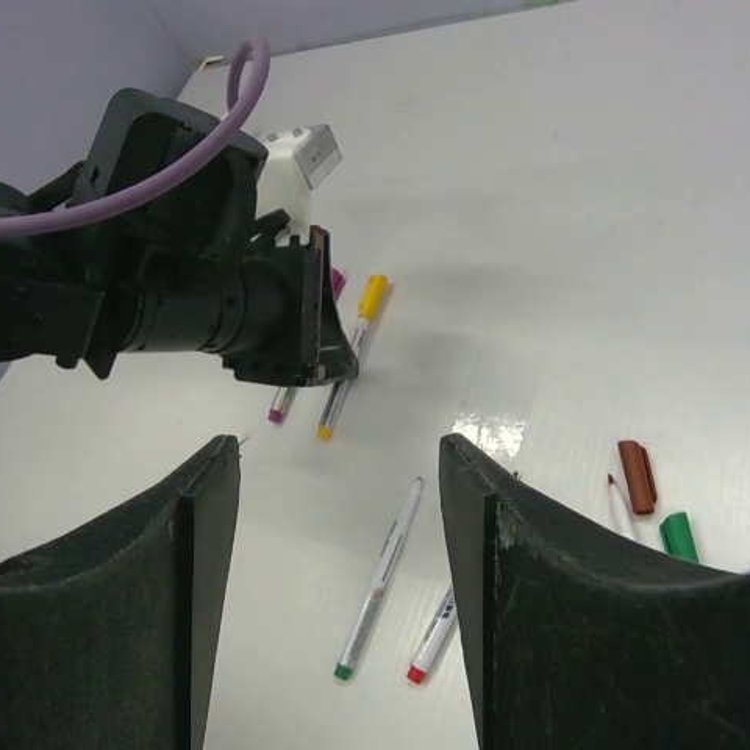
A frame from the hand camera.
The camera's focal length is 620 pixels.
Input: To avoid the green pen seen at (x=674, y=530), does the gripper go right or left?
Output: Left.
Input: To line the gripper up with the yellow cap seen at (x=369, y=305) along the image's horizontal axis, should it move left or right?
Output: Right.
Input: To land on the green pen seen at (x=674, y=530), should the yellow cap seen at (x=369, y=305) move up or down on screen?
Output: Down.
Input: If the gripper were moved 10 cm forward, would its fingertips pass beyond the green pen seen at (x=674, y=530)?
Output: Yep.
